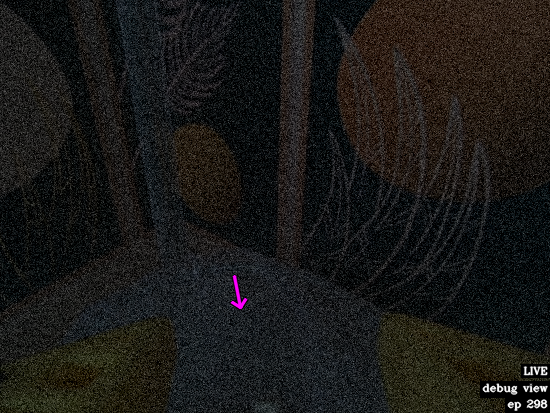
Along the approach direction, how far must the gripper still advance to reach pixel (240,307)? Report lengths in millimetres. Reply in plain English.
194 millimeters forward.
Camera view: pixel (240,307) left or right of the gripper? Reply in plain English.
The answer is left.
